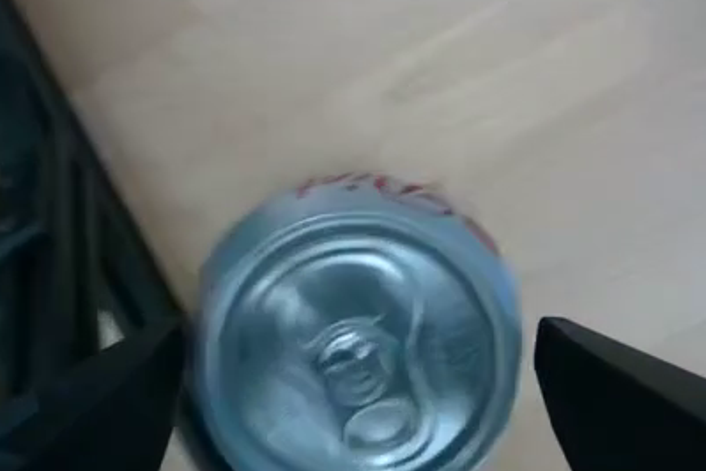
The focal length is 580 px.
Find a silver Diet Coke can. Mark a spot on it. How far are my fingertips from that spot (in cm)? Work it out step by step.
Where the fingertips would meet: at (353, 341), depth ~ 11.0 cm
Silver Diet Coke can: at (360, 335), depth ~ 10.8 cm
Ahead = object depth - fingertip depth = 10.8 - 11.0 = -0.2 cm
Right of the fingertips ~ 0.1 cm
Down from the fingertips ~ -0.1 cm
Straight-line distance = sqrt(ahead**2 + right**2 + down**2) = sqrt((-0.2)**2 + 0.1**2 + (-0.1)**2) = 0.2 cm
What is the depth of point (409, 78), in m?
0.217
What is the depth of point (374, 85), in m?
0.219
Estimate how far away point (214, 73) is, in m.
0.223
